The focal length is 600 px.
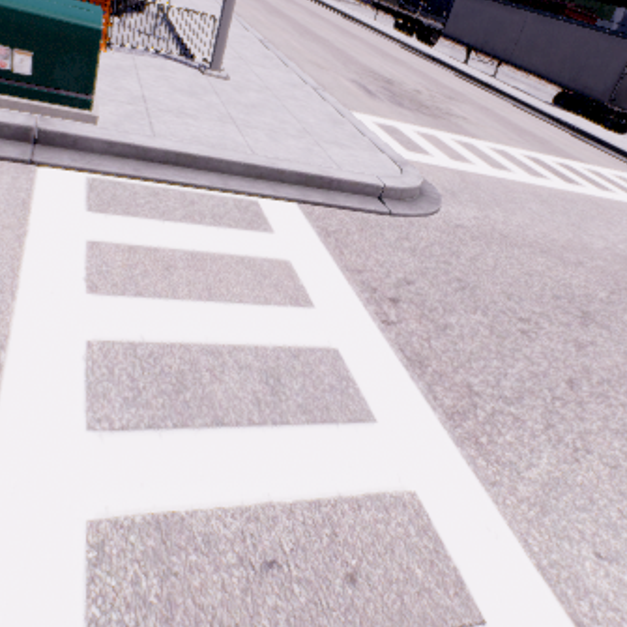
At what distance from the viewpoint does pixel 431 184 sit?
9.46 meters

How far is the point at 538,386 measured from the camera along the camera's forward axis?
5261 millimetres

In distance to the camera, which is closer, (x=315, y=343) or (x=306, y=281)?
(x=315, y=343)

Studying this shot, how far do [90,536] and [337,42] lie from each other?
2456 centimetres

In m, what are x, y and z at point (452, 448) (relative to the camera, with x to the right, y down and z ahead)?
(0.97, 0.90, 4.25)

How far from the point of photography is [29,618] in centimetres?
264

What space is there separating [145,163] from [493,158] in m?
8.74

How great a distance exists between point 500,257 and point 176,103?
5075 millimetres

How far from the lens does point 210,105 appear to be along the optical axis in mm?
8952

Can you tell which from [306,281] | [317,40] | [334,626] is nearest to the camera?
[334,626]

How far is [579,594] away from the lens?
351cm

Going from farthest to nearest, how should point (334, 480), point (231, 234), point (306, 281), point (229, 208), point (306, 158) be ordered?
point (306, 158)
point (229, 208)
point (231, 234)
point (306, 281)
point (334, 480)

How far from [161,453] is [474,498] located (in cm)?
195

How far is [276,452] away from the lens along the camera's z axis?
12.4ft

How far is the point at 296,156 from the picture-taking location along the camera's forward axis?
26.3 feet

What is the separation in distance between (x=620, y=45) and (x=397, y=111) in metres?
14.6

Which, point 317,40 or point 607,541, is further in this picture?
point 317,40

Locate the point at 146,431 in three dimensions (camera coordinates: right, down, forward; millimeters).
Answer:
(-958, 656, 3619)

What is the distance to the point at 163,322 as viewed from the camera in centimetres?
453

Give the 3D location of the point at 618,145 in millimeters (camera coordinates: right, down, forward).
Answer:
(10355, -5769, 19353)

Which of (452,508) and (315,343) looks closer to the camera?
(452,508)

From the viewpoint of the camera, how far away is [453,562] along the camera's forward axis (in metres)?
3.45

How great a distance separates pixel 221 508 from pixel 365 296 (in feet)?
9.46
